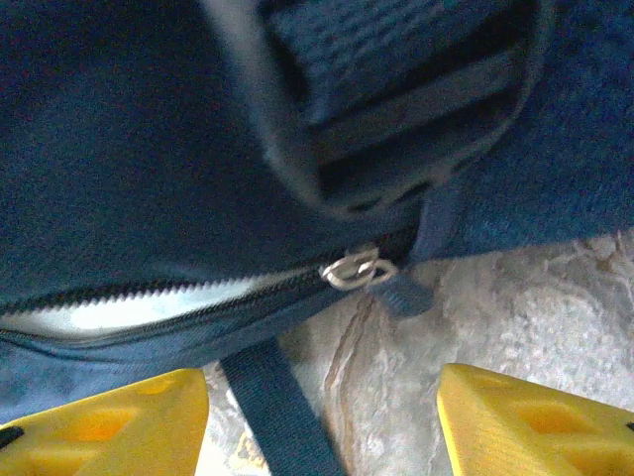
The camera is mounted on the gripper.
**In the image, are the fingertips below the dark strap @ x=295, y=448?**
no

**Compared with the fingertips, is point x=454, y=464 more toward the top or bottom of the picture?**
bottom

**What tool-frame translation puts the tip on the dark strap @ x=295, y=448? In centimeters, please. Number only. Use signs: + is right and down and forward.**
[-1.0, 6.1, 2.6]

